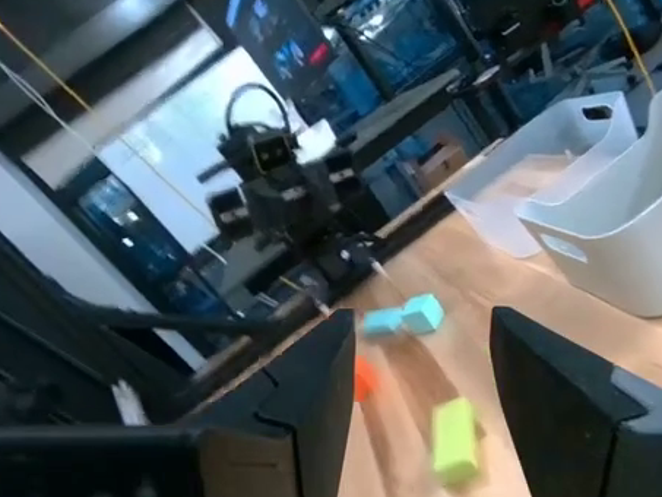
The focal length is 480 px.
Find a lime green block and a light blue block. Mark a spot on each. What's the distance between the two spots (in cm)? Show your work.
Lime green block: at (455, 414), depth: about 36.0 cm
Light blue block: at (423, 315), depth: about 50.8 cm
Difference across the image: about 5.5 cm
Depth difference = 50.8 - 36.0 = 14.8 cm
Straight-line distance = sqrt(difference across the image^2 + depth difference^2) = sqrt(5.5^2 + 14.8^2) = 15.8 cm
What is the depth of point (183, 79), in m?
3.140
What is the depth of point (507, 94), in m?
3.698
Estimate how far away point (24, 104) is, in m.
2.951
